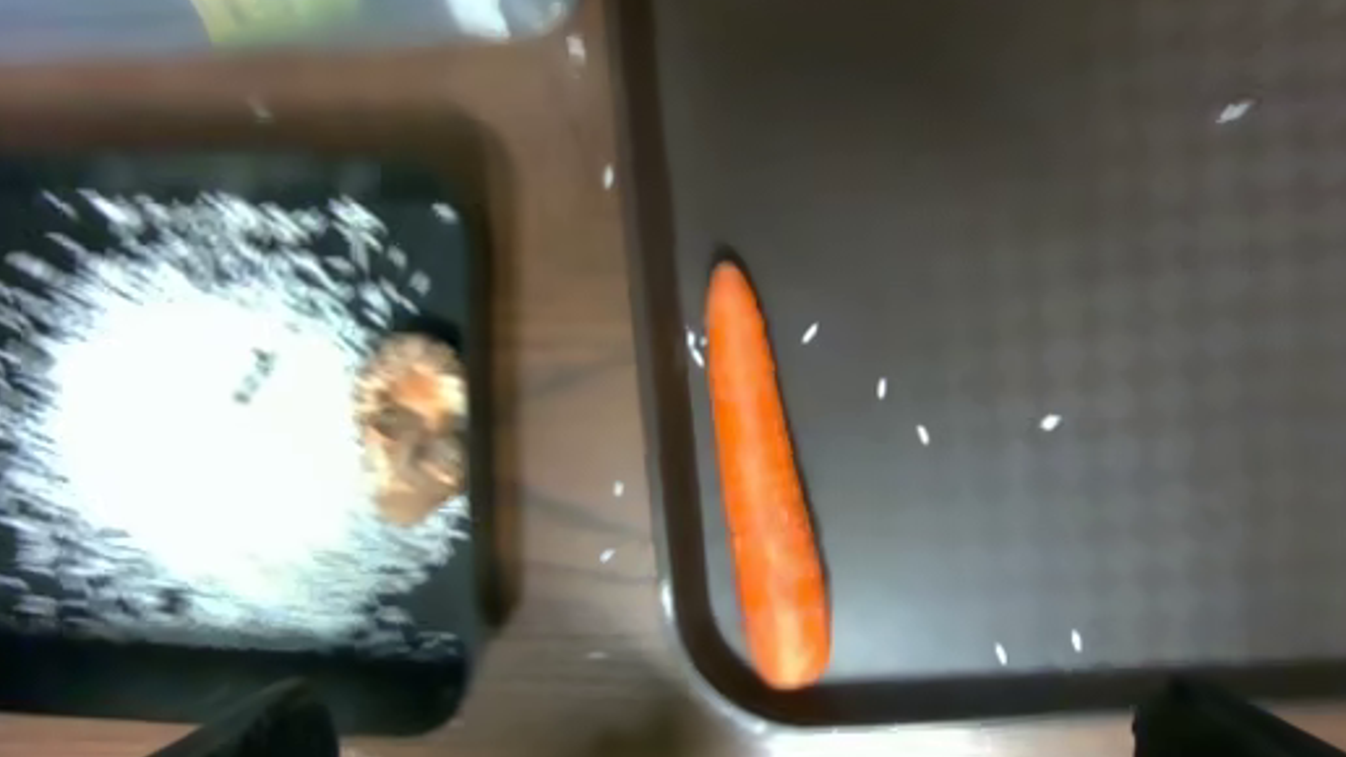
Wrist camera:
In a horizontally flipped print of this photo, which half, right or left, should you tell a friend to check for the part of the black tray at x=1070, y=170?
left

Should a person facing the camera turn left to look at the black tray at x=1070, y=170?
yes

